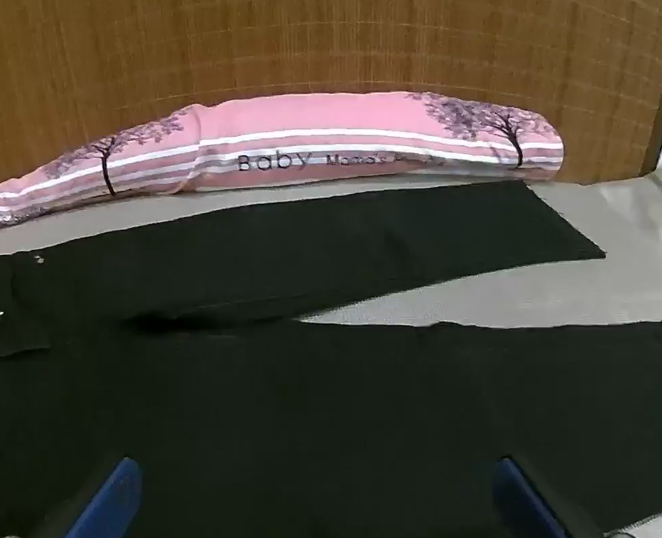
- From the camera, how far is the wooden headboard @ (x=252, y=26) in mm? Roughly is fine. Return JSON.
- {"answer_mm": 590}
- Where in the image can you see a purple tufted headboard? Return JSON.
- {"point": null}
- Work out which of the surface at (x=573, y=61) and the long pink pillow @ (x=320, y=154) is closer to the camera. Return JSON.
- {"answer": "long pink pillow @ (x=320, y=154)"}
